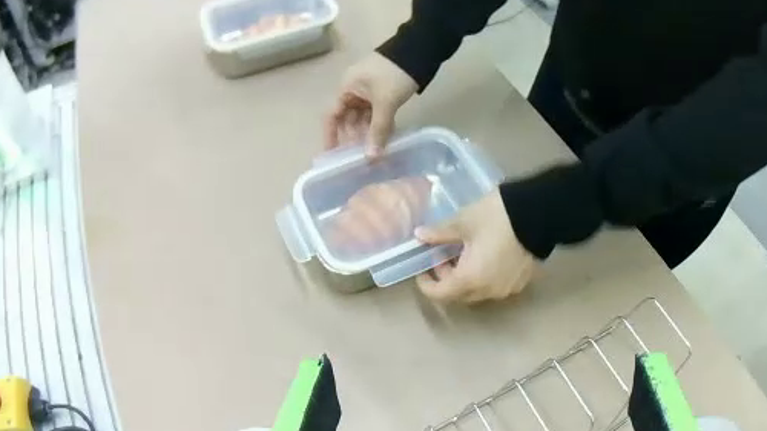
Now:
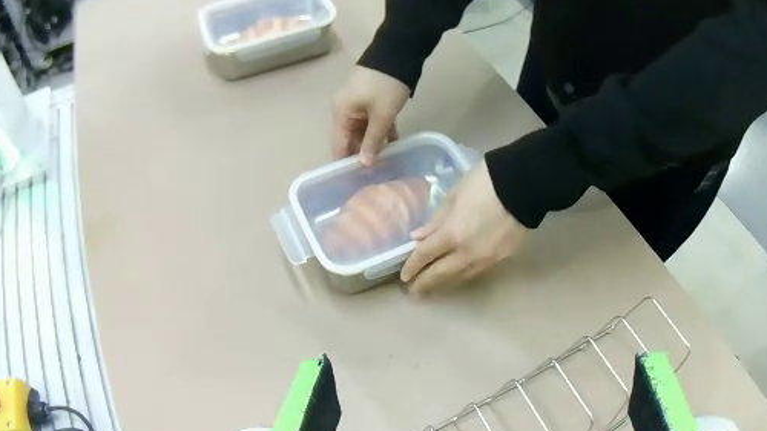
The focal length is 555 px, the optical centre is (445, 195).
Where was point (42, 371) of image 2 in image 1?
[43, 370]
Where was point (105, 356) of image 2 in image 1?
[105, 355]
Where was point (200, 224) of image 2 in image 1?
[201, 223]
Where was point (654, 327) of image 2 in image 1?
[655, 327]
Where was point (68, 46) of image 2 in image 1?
[70, 43]
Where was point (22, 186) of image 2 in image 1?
[23, 184]
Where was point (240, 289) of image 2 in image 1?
[241, 287]
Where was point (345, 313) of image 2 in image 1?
[346, 312]
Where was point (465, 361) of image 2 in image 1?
[466, 360]
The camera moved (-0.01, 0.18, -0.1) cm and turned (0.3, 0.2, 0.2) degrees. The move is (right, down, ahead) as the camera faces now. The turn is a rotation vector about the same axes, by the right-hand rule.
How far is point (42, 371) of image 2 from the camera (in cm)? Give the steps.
In image 1: (43, 370)
Lens distortion: too large to triangulate
Estimated depth ≈ 57.3 cm
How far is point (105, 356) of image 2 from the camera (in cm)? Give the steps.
In image 1: (105, 355)
Lens distortion: too large to triangulate
Estimated depth ≈ 47.7 cm
